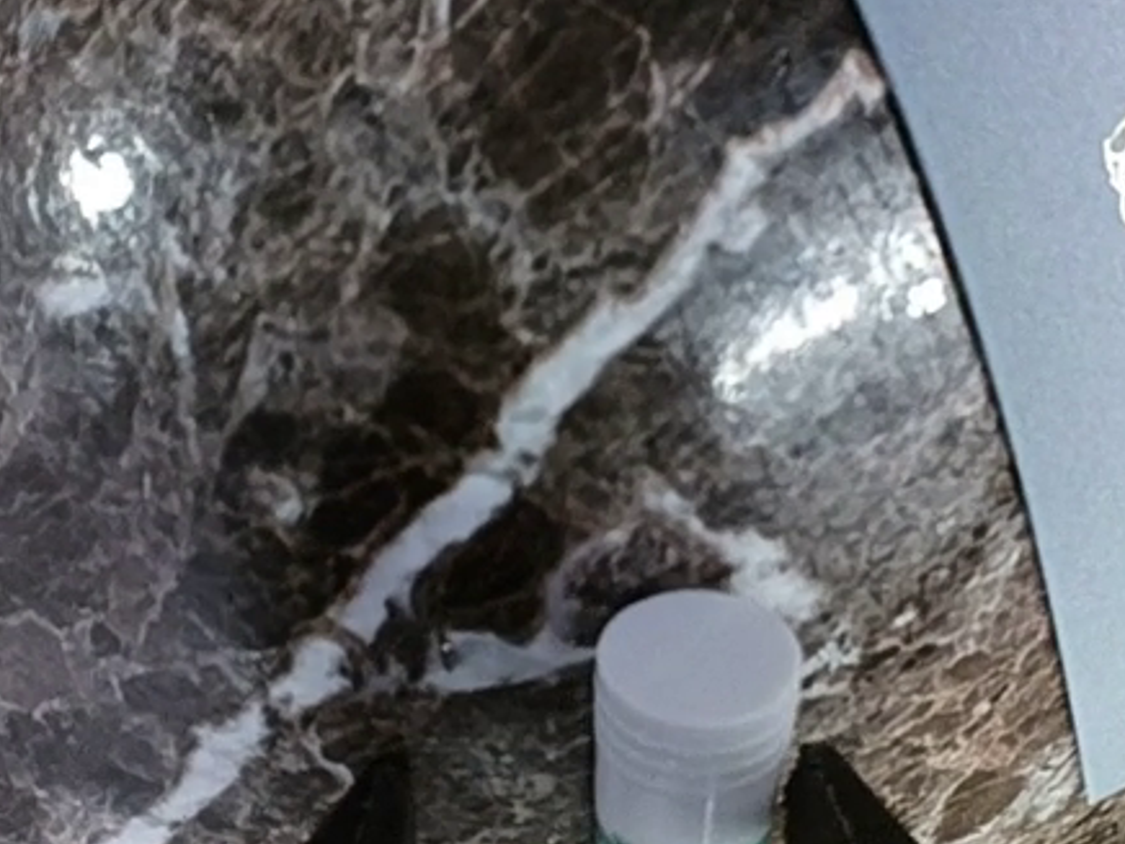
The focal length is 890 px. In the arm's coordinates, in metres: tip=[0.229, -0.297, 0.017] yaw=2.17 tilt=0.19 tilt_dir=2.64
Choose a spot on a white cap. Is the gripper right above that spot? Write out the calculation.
White cap: at (695, 667)
Going straight down, the gripper lands at: (606, 793)
Gap right in the image ≈ 0.008 m
Gap up in the image ≈ 0.024 m
Image right, in the arm's axes = (cos(yaw), sin(yaw)) = (cos(2.17), sin(2.17)) = (-0.564, 0.826)
Image up, in the arm's axes = (-sin(yaw), cos(yaw)) = (-0.826, -0.564)
Move = gap right × image right + gap up × image up = 0.008 × (-0.564, 0.826) + 0.024 × (-0.826, -0.564) = (-0.024, -0.007) m
Target = tip + move = (0.229, -0.297) + (-0.024, -0.007) = (0.205, -0.304) m
Length of the move = √((-0.024)² + (-0.007)²) = 0.025 m
Lined up (within 0.02 m)? 0.025 ≥ 0.02, so no
